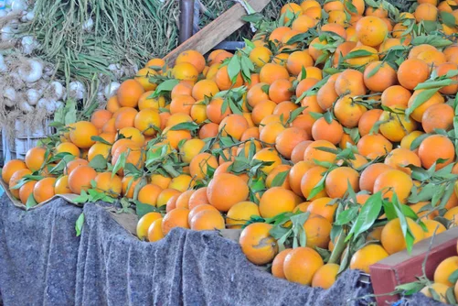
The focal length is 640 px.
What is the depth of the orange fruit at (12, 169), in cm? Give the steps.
Endpoints: (2, 178), (23, 161)
True span ≈ 11.0 cm
Span in the image = √((23 - 2)² + (178 - 161)²) = 27 px
Depth = focal length · true span / span in the image = 640 · 11.0 / 27 = 260.7 cm
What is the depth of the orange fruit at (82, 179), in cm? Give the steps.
Endpoints: (88, 165), (71, 192)
True span ≈ 10.6 cm
Span in the image = √((88 - 71)² + (192 - 165)²) = 32 px
Depth = focal length · true span / span in the image = 640 · 10.6 / 32 = 212.0 cm
